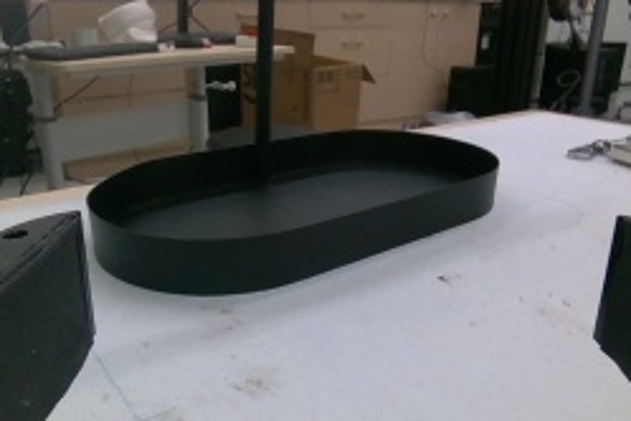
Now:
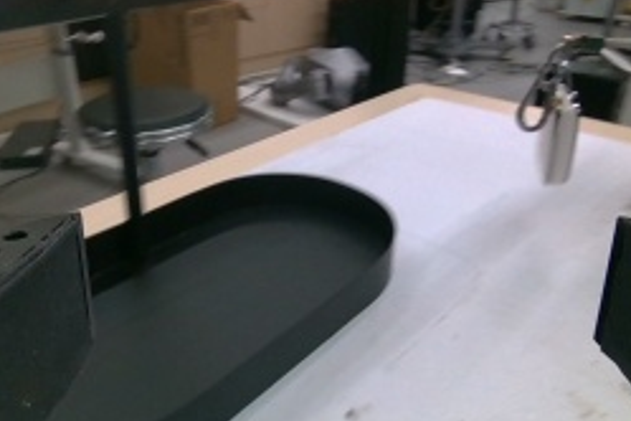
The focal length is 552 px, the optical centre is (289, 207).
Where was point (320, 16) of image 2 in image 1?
[441, 87]
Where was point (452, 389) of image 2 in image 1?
[545, 275]
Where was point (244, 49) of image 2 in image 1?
[364, 111]
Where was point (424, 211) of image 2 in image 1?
[531, 176]
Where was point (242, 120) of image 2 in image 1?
hidden
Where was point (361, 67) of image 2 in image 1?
hidden
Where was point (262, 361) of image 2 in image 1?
[364, 223]
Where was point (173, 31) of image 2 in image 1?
[299, 87]
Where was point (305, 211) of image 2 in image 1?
[413, 166]
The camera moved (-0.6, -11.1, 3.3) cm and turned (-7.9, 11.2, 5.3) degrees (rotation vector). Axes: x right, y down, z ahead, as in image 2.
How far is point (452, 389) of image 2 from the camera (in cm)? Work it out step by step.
In image 1: (545, 275)
Lens distortion: small
Without the rotation = (545, 275) rotated by (7.9, -11.2, -5.3) degrees = (424, 179)
Shift in y = 179 − 389 = -210 px
Pixels from centre = 179 − 207 = -28 px
Depth = (focal length × move down − pixels from centre × move ahead) / shift = (552 × (-11.1) − (-28) × 3.3) / (-210) = (-6127.2 − (-92.4)) / (-210) = -6034.8 / (-210) = 28.7 cm
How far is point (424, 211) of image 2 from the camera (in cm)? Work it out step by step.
In image 1: (531, 176)
Lens distortion: small
Without the rotation = (531, 176) rotated by (7.9, -11.2, -5.3) degrees = (407, 86)
Shift in y = 86 − 211 = -125 px
Pixels from centre = 86 − 207 = -121 px
Depth = (focal length × move down − pixels from centre × move ahead) / shift = (552 × (-11.1) − (-121) × 3.3) / (-125) = (-6127.2 − (-399.3)) / (-125) = -5727.9 / (-125) = 45.8 cm
